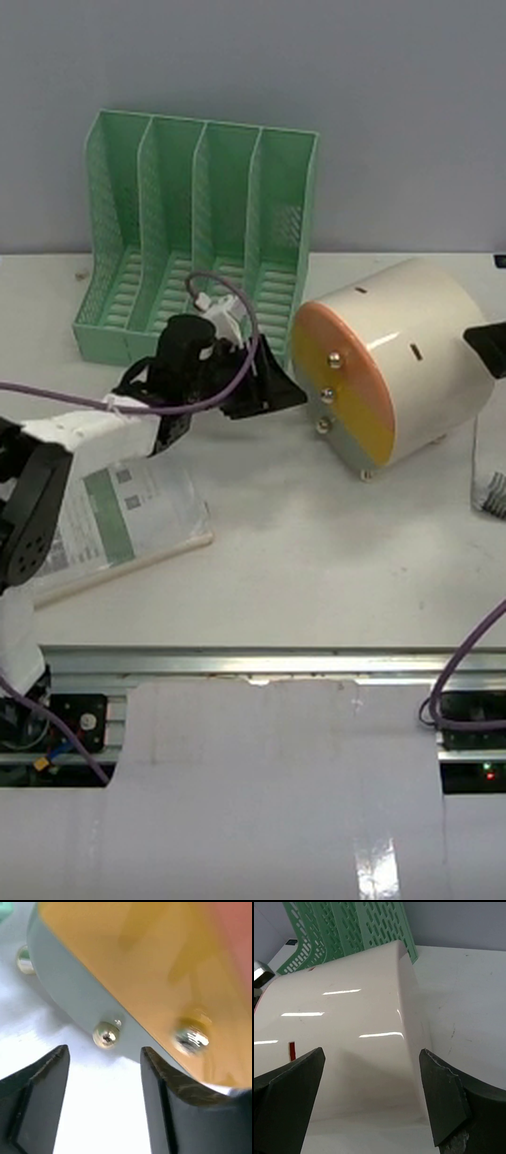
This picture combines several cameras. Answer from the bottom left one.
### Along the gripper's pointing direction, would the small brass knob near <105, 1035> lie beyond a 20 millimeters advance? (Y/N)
Y

